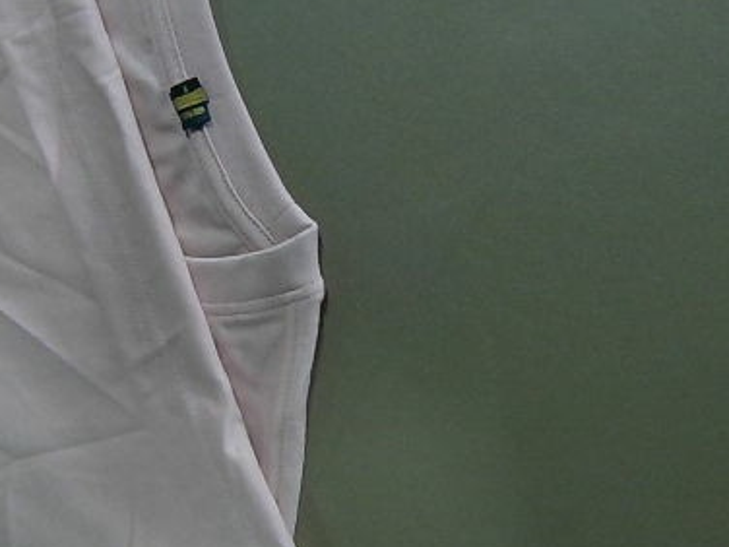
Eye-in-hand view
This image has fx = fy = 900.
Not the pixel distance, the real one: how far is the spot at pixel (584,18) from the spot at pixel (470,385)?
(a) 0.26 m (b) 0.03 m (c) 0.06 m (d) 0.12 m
(d) 0.12 m
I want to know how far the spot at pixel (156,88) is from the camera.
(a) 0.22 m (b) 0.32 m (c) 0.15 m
(b) 0.32 m
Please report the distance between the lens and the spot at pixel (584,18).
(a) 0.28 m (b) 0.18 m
(a) 0.28 m
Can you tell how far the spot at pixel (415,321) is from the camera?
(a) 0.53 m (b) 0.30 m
(b) 0.30 m
